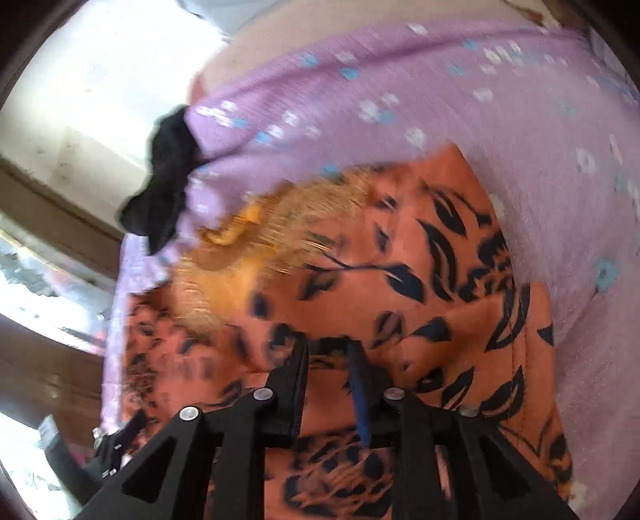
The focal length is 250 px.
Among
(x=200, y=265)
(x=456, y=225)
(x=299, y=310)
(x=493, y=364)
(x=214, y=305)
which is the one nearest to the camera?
(x=493, y=364)

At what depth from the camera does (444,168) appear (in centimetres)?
12.3

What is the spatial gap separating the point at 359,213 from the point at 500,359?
0.12 meters

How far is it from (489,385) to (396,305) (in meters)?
0.06

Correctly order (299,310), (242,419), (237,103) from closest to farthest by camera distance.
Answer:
1. (242,419)
2. (299,310)
3. (237,103)

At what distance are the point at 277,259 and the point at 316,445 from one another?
124 mm

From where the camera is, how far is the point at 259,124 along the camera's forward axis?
1.127 ft

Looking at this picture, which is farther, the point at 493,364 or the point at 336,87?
the point at 336,87

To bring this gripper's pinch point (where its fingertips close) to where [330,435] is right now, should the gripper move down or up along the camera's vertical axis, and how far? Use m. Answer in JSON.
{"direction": "down", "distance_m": 0.037}

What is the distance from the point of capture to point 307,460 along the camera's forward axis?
0.325 ft

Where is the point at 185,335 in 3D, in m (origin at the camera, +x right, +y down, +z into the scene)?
(-0.132, 0.052, 0.205)

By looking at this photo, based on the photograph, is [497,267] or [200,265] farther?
[200,265]

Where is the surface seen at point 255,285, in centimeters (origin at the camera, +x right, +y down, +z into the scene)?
(-4.9, 0.4, 17.3)

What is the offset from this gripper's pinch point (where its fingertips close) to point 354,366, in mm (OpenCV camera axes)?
(12, -2, -34)

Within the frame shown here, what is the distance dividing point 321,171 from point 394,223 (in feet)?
0.40

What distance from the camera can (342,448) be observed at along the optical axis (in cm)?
9.7

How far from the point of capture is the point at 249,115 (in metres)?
0.33

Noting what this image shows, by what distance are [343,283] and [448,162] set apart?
99 mm

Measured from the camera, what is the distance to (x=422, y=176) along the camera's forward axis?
12.8cm

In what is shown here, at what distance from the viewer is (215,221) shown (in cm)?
29.0

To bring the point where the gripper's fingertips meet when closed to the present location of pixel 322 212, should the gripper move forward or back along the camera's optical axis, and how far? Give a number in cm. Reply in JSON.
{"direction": "forward", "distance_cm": 3.7}

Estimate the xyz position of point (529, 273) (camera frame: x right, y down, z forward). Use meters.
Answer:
(0.113, -0.004, 0.100)

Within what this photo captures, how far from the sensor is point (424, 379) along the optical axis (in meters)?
0.10

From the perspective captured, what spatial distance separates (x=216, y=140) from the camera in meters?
0.38

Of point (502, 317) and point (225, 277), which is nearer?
point (502, 317)

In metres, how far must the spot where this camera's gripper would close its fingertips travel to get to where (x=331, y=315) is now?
0.02

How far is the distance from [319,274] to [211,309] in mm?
120
